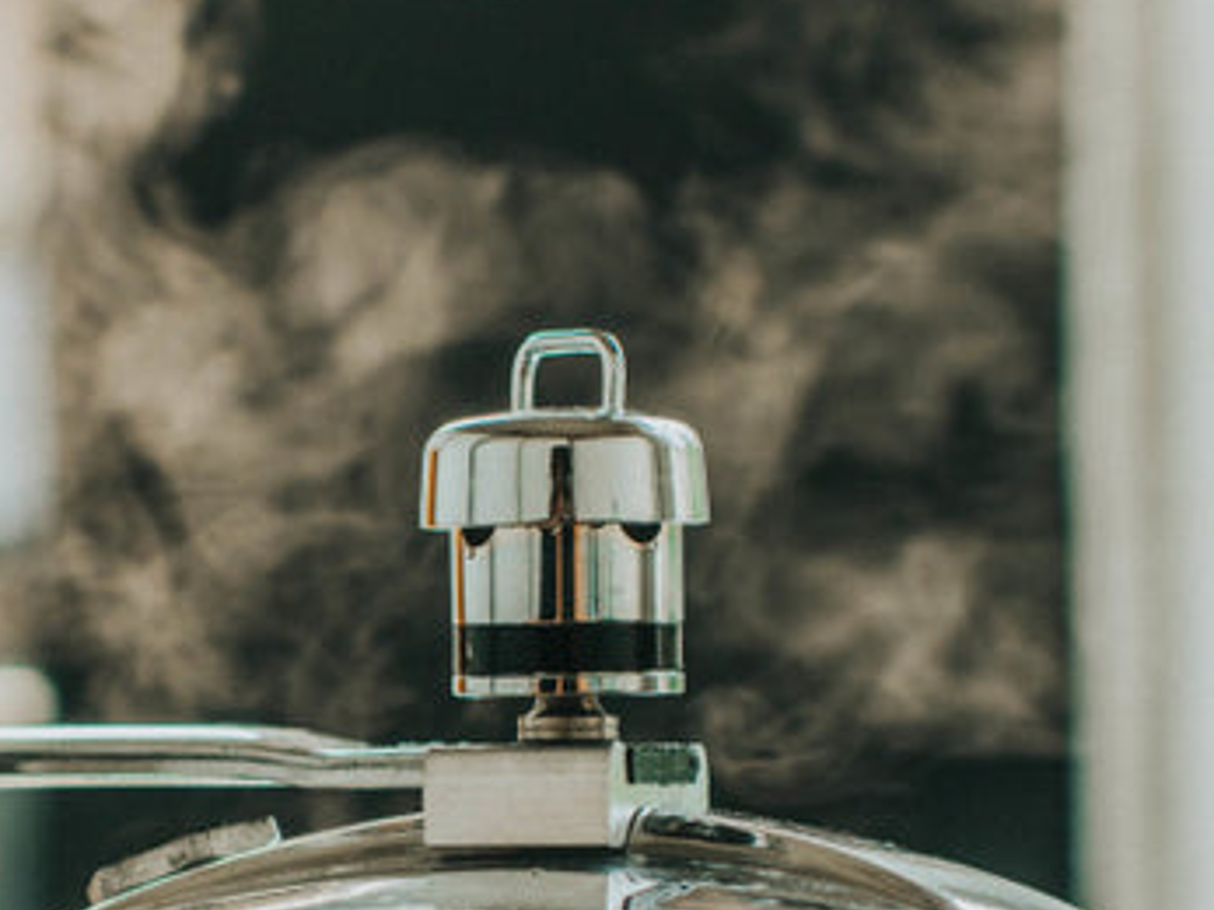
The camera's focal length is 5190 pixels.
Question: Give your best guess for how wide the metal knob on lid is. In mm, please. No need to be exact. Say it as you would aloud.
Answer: Thirty-five millimetres

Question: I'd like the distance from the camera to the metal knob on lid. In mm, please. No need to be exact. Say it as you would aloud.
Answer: Six hundred fifty-three millimetres

